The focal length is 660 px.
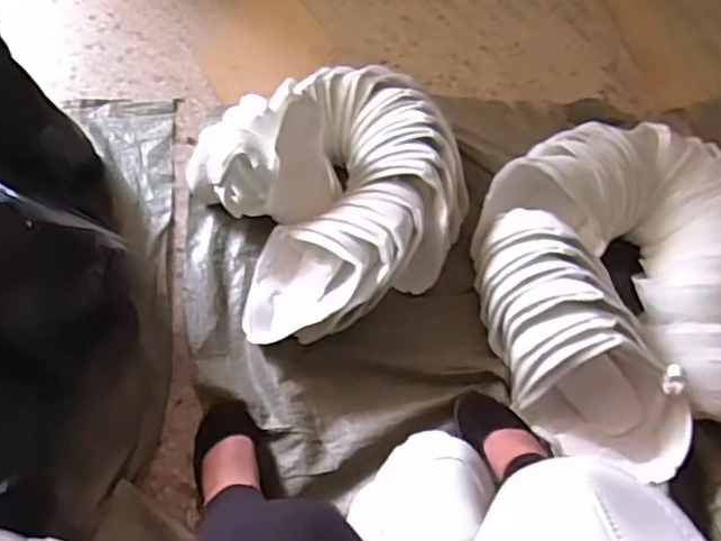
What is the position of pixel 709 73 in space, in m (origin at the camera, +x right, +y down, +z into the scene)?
(0.759, -0.430, 1.487)

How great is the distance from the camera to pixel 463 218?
1.12 m

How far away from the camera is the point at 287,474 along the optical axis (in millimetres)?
885

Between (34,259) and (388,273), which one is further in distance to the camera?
(388,273)

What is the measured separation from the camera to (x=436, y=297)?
1064mm

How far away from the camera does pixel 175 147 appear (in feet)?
4.32

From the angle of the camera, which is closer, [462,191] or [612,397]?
[612,397]

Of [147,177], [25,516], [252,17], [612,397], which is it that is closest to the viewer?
[25,516]

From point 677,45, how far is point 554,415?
3.655ft

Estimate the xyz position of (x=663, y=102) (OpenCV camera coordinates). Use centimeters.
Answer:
(64.7, -35.9, 145.4)

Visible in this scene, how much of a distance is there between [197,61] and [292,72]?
225 millimetres

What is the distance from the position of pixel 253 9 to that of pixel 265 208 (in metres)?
0.79

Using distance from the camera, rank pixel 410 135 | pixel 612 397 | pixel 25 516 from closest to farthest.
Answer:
pixel 25 516, pixel 612 397, pixel 410 135

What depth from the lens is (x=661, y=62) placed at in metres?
1.58

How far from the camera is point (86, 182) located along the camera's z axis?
3.903 ft

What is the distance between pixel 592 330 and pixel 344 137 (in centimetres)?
56.1

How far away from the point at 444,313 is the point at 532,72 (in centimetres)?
69.5

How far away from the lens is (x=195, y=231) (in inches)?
45.99

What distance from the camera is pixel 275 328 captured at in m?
1.00

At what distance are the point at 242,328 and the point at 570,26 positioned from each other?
1.10 meters

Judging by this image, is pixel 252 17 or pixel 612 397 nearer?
pixel 612 397

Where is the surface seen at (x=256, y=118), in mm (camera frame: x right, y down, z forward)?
(-182, -265, 1138)

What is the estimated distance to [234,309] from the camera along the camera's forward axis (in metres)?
1.06
